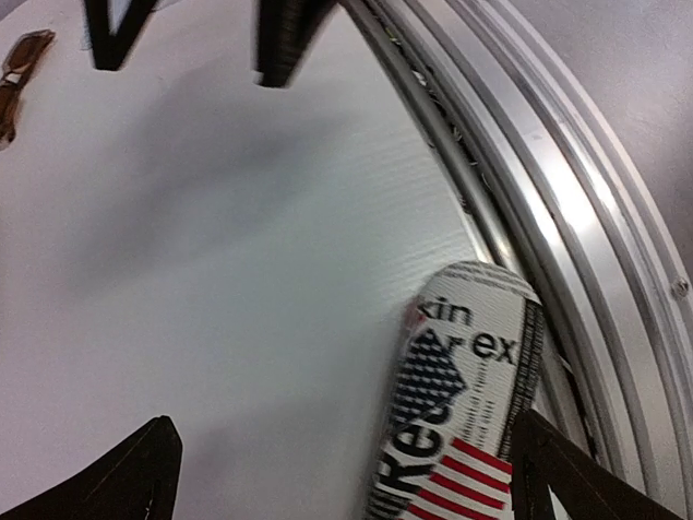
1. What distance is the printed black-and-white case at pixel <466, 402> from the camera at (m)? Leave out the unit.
0.13
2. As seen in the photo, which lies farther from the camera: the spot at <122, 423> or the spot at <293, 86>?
spot at <293, 86>
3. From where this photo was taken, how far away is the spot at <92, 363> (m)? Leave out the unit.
0.18
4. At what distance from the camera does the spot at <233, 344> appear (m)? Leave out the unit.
0.18
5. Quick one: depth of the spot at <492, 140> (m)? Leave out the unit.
0.19
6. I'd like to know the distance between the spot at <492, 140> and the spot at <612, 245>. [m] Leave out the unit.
0.09
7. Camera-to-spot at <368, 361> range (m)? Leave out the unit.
0.18
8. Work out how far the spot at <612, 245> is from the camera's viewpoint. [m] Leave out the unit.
0.17
